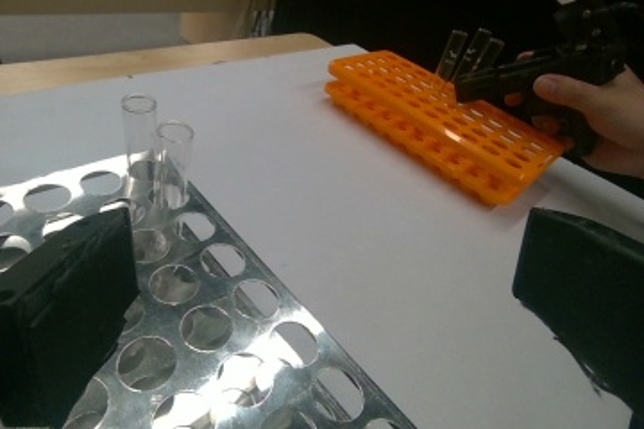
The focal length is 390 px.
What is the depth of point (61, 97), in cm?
35.7
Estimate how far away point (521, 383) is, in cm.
23.7
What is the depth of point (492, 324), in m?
0.268
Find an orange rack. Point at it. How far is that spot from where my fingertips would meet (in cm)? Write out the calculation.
Where the fingertips would meet: pixel (319, 236), depth: about 11.2 cm
Orange rack: pixel (480, 147), depth: about 35.8 cm
Forward = object depth - fingertip depth = 35.8 - 11.2 = 24.6 cm
Right of the fingertips: about 17.3 cm
Down from the fingertips: about -6.8 cm
Total distance = sqrt(forward^2 + right^2 + down^2) = sqrt(24.6^2 + 17.3^2 + (-6.8)^2) = 30.8 cm
